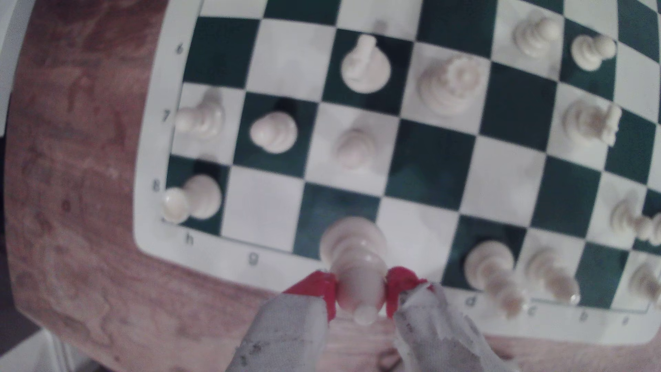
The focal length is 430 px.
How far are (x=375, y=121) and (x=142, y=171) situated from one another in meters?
0.126

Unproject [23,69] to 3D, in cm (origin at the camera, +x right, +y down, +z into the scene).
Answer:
(-24.2, -9.4, 20.6)

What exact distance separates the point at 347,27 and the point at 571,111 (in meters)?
0.115

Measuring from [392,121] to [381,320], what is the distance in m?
0.098

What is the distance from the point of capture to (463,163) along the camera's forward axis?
0.626ft

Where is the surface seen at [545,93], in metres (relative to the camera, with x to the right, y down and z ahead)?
(0.096, -0.049, 0.181)

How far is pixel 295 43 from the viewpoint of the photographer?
0.617 ft

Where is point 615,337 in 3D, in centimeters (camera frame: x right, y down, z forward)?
(16.7, 8.9, 19.7)

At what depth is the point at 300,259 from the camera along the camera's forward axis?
205 mm

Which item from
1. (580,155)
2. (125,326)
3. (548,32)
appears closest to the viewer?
(548,32)

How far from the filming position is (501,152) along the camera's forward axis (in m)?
0.188

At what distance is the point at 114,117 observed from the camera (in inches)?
8.01

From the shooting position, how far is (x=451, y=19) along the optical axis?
0.590 ft

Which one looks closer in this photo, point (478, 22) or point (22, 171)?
point (478, 22)

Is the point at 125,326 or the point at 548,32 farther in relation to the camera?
the point at 125,326

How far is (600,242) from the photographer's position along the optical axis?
7.46 inches

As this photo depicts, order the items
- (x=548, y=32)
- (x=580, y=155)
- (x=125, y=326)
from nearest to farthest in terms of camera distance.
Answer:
(x=548, y=32)
(x=580, y=155)
(x=125, y=326)

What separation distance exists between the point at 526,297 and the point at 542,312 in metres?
0.074

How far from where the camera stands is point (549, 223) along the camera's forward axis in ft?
0.626

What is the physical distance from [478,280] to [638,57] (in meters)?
0.158

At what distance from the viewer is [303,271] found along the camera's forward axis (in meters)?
0.206

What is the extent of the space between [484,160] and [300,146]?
0.282 feet
